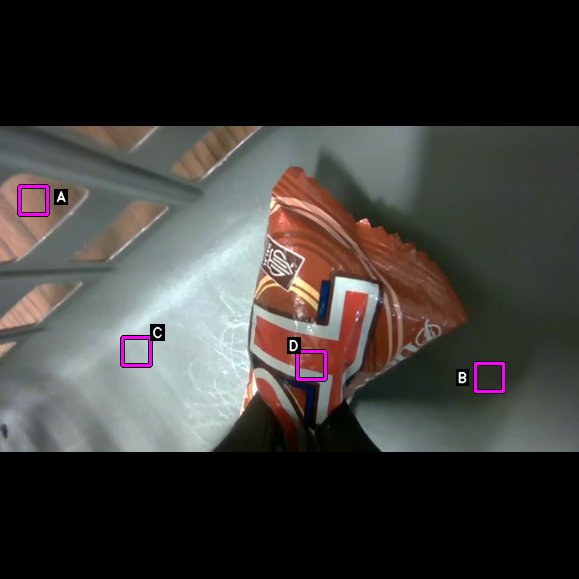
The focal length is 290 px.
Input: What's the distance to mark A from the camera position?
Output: 0.13 metres
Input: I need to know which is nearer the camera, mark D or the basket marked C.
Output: mark D
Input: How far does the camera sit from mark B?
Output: 0.10 metres
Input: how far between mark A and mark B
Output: 0.20 metres
